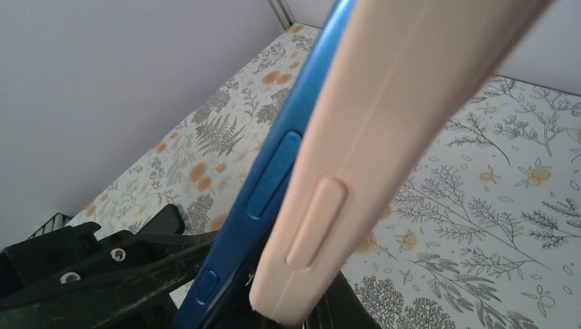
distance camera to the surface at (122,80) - 62.4 cm.
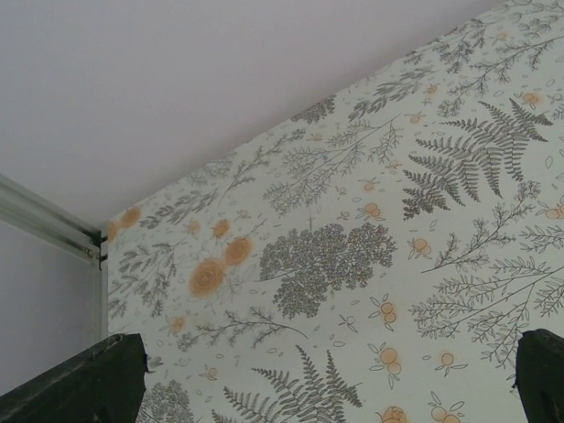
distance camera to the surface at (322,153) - 42.6 cm.
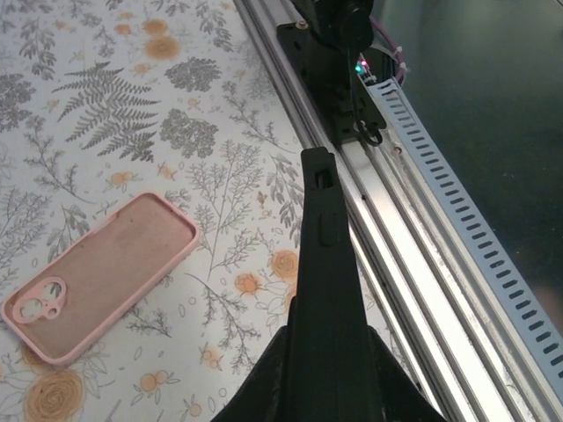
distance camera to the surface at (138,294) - 32.8 cm.
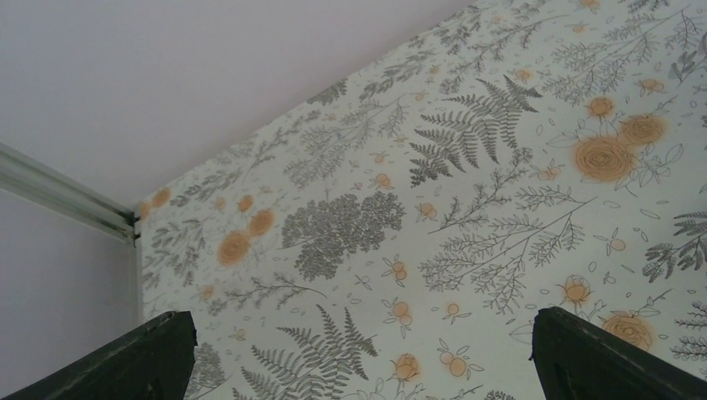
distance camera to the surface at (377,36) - 44.9 cm.
